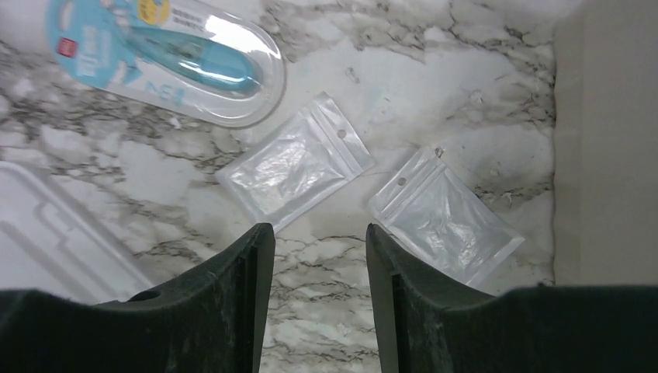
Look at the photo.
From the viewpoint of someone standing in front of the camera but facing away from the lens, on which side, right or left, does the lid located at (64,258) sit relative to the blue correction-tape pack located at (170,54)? left
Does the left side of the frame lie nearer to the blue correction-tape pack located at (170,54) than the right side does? yes
